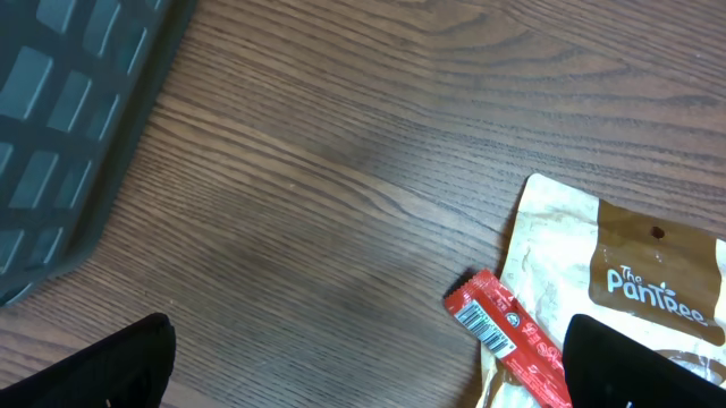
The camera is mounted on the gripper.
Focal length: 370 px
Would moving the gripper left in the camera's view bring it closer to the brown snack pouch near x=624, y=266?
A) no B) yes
A

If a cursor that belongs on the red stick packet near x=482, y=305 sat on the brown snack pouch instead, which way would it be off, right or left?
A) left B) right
B

